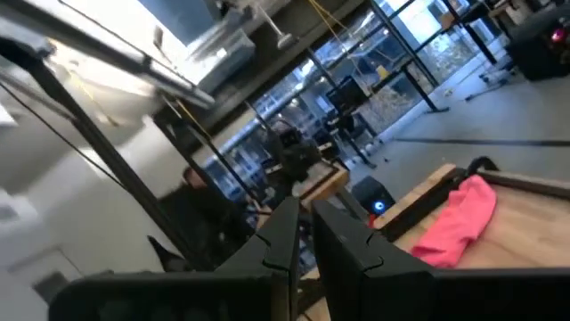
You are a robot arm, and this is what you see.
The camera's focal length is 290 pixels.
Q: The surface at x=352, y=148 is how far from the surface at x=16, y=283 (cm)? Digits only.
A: 406.5
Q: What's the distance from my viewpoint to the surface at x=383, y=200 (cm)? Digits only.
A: 233.9
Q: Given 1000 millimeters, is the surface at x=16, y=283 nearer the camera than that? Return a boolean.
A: False
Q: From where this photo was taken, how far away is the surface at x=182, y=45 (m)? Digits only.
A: 2.990
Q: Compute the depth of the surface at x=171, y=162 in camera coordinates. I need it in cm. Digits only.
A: 401.4
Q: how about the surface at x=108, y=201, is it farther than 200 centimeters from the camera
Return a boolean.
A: True
